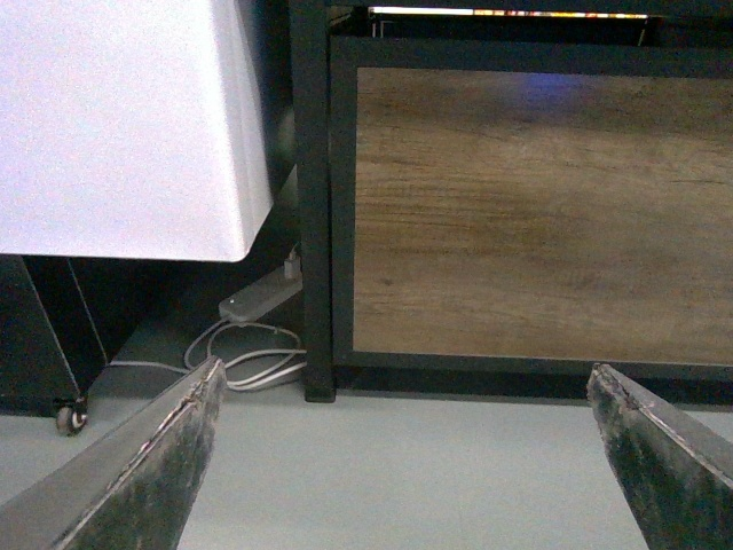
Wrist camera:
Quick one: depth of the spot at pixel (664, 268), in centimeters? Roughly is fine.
approx. 61 cm

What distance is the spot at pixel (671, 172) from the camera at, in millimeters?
approx. 542 mm

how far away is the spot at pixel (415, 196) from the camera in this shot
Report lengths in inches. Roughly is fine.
approx. 23 in

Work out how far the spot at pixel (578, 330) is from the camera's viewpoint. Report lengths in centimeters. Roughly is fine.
approx. 67 cm

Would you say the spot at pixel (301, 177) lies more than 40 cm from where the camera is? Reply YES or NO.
YES

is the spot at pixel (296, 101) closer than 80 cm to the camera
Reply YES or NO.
YES

